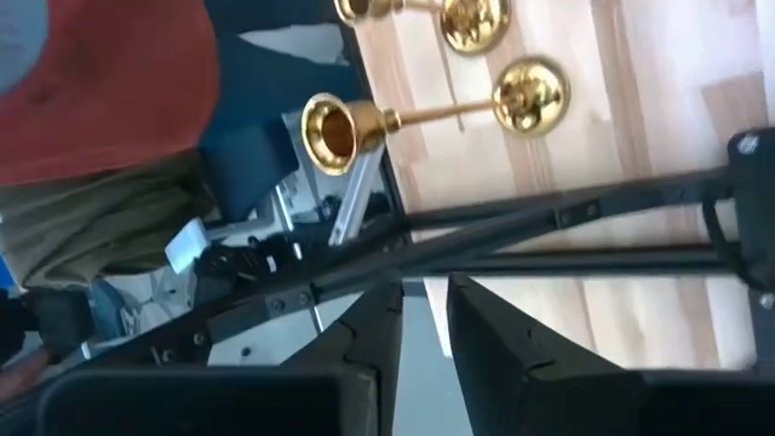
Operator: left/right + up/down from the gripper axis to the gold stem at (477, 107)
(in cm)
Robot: Right: 7.0 cm; up: 2.5 cm.
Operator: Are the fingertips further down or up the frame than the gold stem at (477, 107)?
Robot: Down.
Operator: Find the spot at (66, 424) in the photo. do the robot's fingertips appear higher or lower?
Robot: Higher.
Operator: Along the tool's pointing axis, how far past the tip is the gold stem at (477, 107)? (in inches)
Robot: ~10.9 in.
